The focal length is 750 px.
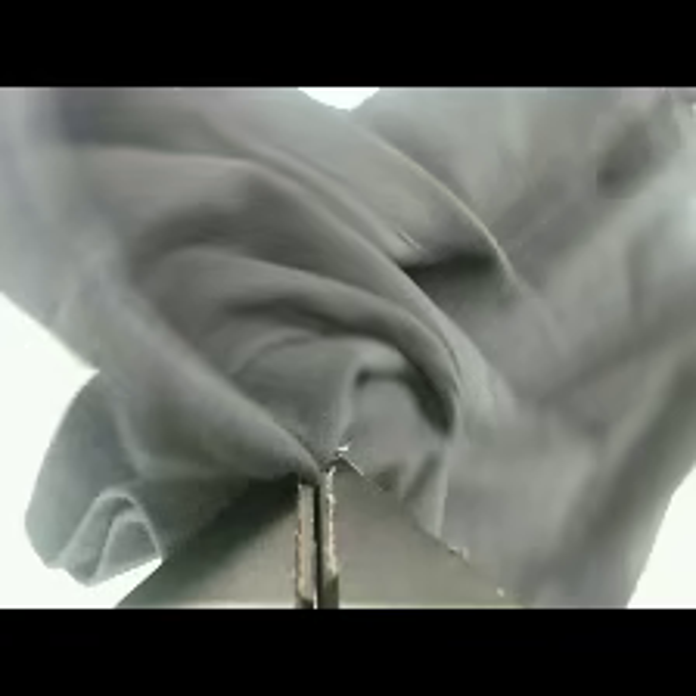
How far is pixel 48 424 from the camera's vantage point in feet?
0.787

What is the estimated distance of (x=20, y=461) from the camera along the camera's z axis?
238 mm

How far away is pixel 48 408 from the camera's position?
0.238m

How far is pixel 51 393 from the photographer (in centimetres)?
23.7

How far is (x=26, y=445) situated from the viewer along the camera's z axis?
237 mm

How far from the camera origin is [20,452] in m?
0.237
